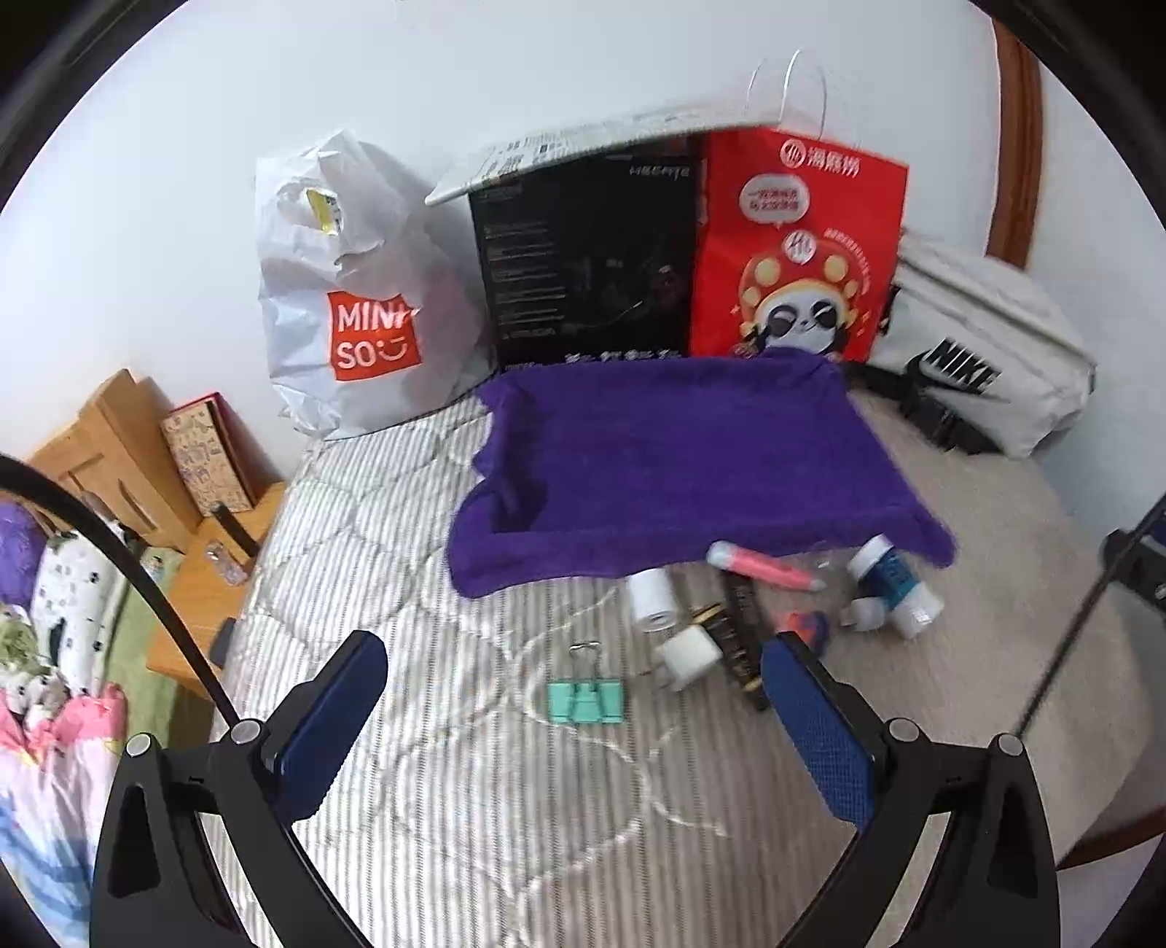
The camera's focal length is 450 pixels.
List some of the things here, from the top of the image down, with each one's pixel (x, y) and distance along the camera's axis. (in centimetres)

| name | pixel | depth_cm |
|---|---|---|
| red paper bag | [800, 235] | 33.9 |
| black box | [584, 259] | 37.7 |
| white plastic bag | [369, 326] | 33.4 |
| brown book | [196, 433] | 54.0 |
| purple towel | [617, 469] | 36.9 |
| pink tube | [723, 555] | 28.3 |
| white blue bottle | [879, 569] | 25.5 |
| white cylindrical roll | [651, 595] | 26.8 |
| white cube charger | [691, 653] | 24.2 |
| teal binder clip | [592, 699] | 24.7 |

